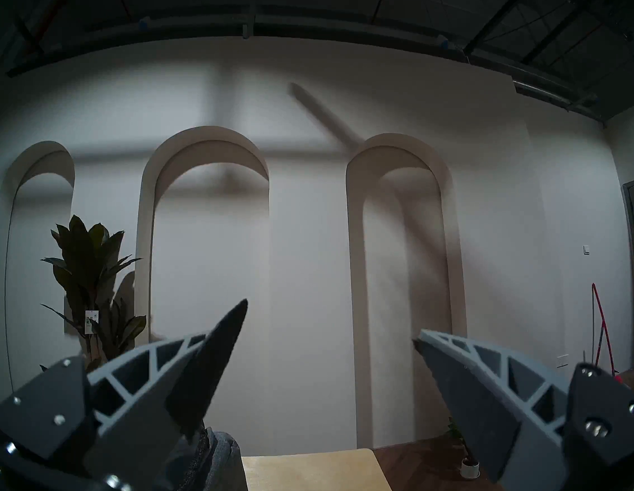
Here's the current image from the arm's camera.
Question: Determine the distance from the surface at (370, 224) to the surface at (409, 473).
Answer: 160.0 centimeters

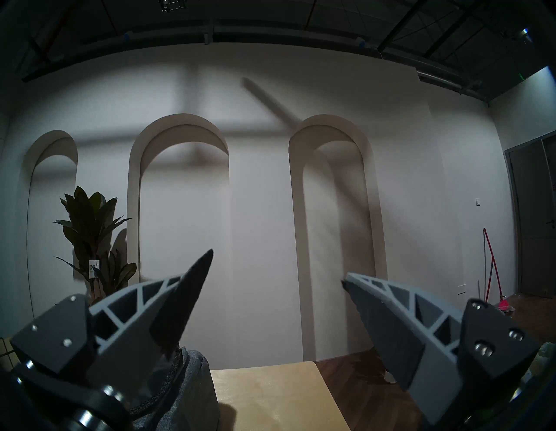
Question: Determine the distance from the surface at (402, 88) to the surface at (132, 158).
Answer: 272.1 centimeters

